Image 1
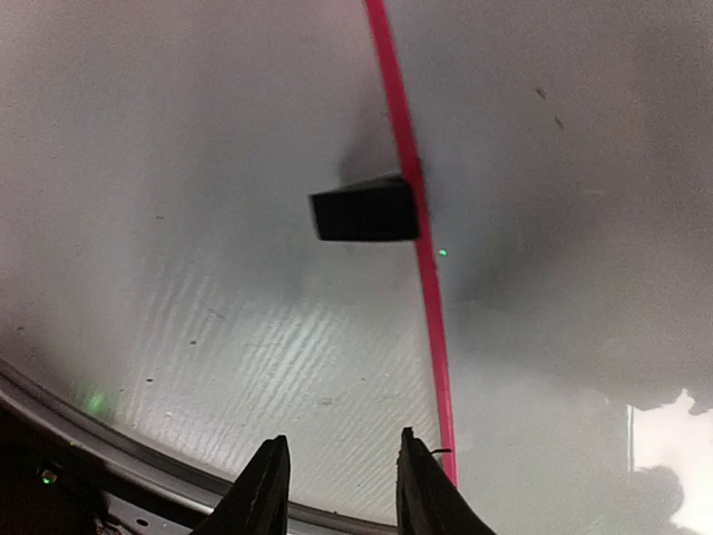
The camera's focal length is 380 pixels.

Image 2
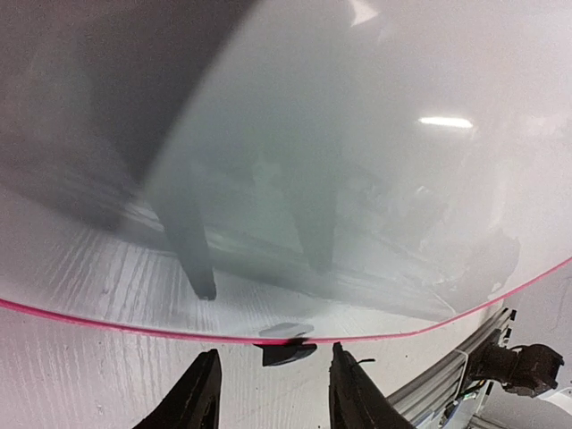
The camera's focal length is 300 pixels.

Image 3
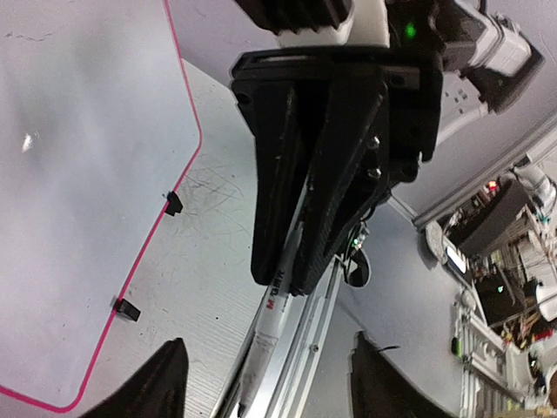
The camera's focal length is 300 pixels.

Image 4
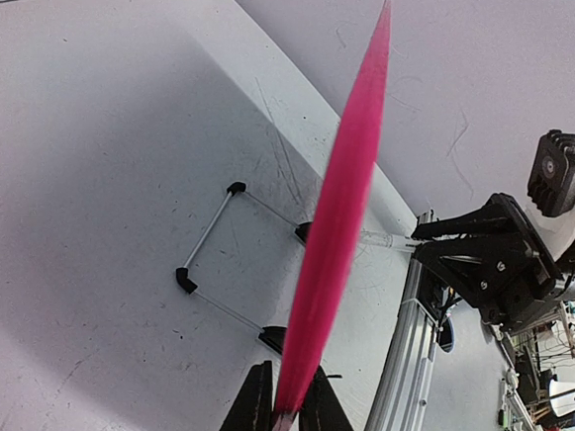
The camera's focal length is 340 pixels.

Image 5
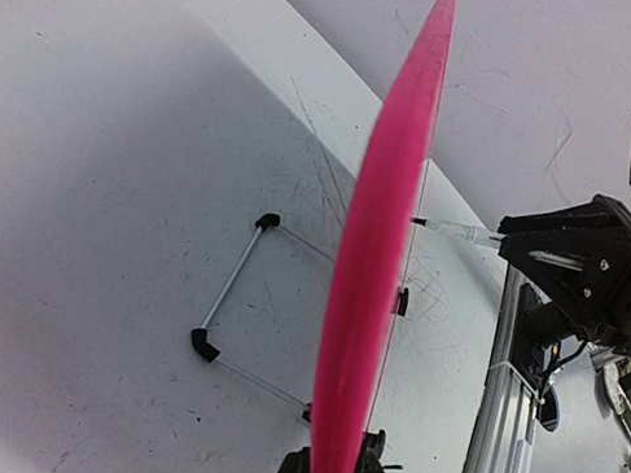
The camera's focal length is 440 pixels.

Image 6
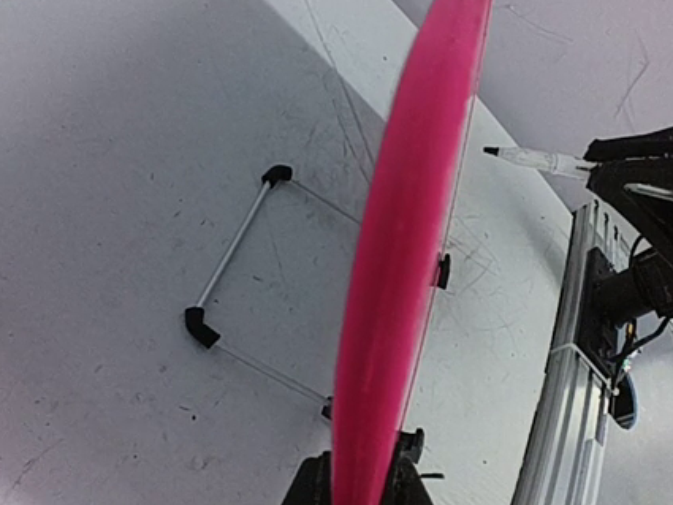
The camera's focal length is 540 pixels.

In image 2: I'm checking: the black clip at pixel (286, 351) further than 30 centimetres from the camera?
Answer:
No.
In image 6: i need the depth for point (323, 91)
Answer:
48.2 centimetres.
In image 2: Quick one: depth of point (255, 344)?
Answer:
15.8 centimetres.
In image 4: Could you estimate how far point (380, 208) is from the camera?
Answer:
64.6 centimetres.
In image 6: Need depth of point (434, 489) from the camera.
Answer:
36.2 centimetres.
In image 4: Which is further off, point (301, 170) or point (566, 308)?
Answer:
Point (566, 308).
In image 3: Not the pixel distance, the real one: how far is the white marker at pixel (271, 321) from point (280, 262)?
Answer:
2.3 centimetres.
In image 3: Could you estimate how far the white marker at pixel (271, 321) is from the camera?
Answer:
10.3 centimetres.
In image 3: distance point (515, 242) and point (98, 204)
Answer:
368.0 centimetres.
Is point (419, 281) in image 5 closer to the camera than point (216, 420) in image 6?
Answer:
No.
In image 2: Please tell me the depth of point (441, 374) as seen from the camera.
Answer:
32.4 centimetres.
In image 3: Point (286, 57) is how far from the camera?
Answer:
12.9 centimetres.
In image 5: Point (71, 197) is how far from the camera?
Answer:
28.8 centimetres.
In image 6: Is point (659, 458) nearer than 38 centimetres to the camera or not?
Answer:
No.
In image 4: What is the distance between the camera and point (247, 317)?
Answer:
32.8 centimetres.
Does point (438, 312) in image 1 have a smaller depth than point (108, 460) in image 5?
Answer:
Yes.
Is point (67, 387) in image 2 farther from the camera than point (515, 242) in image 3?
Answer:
No.
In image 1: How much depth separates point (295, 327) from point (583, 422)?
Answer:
3.6 centimetres.
